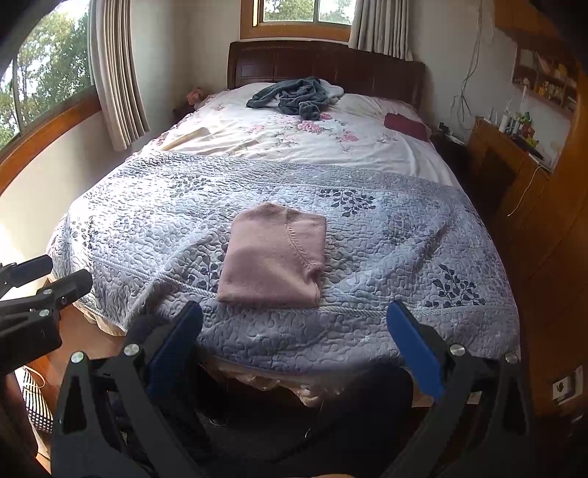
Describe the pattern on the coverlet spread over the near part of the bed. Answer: It is a grey-blue quilted coverlet with a stitched texture and darker leafy, floral motifs.
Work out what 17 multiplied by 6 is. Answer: 17 multiplied by 6 is 102.
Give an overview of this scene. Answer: This is a bedroom with a large bed in the middle, set beneath a window and lit by daylight from another window on the left. Some clothing and fabric items lie on the bed, and wooden furniture with assorted small items stands along the right side. Parts of black and blue gripper equipment are visible in the foreground.
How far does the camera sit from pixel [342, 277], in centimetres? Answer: Along the camera's viewing axis, pixel [342, 277] is 52.0 cm out.
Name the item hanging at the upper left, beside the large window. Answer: It is a light-coloured curtain hanging in vertical folds.
